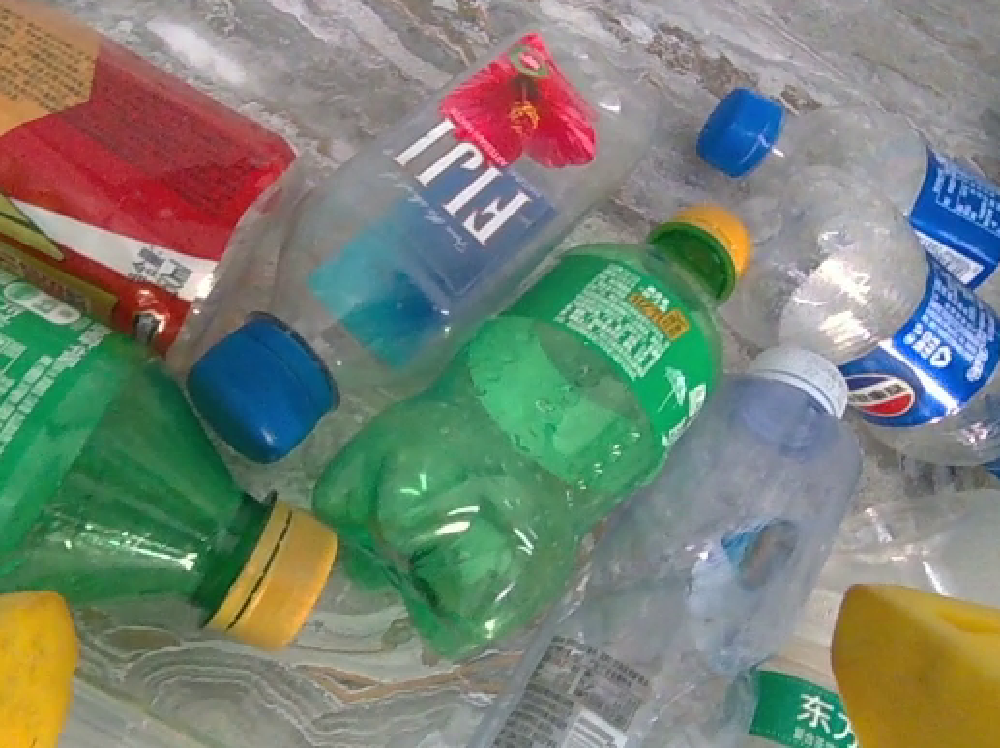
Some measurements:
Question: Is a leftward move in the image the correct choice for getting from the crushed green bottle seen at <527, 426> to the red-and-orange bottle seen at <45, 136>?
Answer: yes

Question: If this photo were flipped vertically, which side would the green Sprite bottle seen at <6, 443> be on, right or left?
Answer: left

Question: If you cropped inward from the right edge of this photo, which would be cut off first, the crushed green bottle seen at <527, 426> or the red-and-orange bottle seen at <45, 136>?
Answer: the crushed green bottle

